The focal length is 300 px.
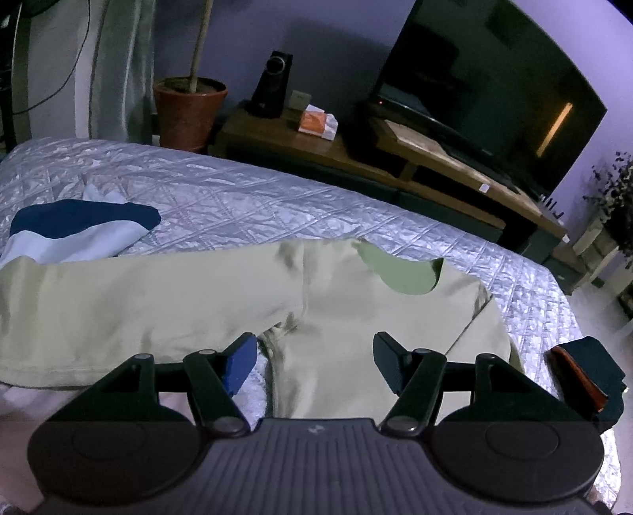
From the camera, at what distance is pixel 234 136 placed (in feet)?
2.668

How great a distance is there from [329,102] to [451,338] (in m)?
1.141

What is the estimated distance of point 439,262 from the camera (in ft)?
1.381

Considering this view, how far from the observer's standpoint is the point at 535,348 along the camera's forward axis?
38.4 centimetres

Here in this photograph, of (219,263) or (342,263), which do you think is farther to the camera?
(342,263)

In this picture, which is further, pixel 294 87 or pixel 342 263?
pixel 294 87

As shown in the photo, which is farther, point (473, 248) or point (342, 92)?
point (342, 92)

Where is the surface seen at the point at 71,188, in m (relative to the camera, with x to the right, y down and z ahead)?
(-0.330, -0.106, 0.282)

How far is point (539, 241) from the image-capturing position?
3.721 ft

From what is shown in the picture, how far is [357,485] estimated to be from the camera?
3.9 centimetres

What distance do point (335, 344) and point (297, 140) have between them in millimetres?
796

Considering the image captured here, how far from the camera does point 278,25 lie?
86.7cm

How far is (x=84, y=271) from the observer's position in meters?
0.191

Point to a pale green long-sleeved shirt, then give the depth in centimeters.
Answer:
(348,316), 30.0 centimeters

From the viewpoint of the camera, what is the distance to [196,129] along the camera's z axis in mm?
793

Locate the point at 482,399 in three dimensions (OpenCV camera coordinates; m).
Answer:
(0.043, 0.035, 0.062)

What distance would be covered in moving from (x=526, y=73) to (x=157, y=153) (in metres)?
1.245

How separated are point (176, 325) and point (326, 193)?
0.314 meters

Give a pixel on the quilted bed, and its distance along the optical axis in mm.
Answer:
(245,198), 377 mm
